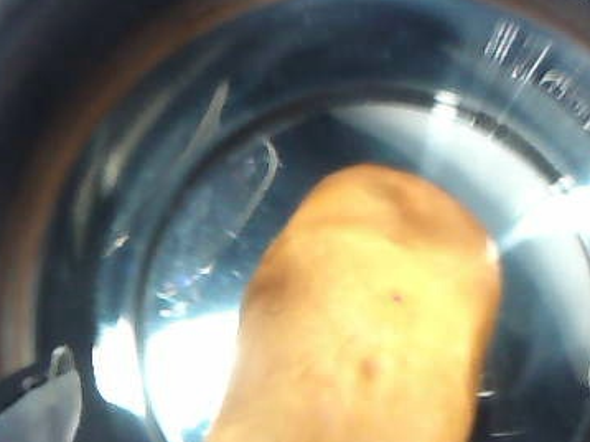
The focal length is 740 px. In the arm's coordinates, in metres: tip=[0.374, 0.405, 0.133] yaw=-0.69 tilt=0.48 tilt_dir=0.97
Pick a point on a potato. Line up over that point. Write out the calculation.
Potato: at (351, 370)
Spot straight below the gripper: (343, 364)
Error right in the image: about 0.002 m
Error up in the image: about -0.001 m
Image right, in the arm's axes = (cos(yaw), sin(yaw)) = (cos(-0.69), sin(-0.69)) = (0.771, -0.637)
Image up, in the arm's axes = (-sin(yaw), cos(yaw)) = (0.637, 0.771)
Move = error right * image right + error up * image up = 0.002 * (0.771, -0.637) + (-0.001) * (0.637, 0.771) = (0.001, -0.002) m
Target = tip + move = (0.374, 0.405) + (0.001, -0.002) = (0.375, 0.403) m
Distance to move = sqrt(0.001^2 + (-0.002)^2) = 0.002 m
Lined up already (within 0.02 m)? 0.002 < 0.02, so yes
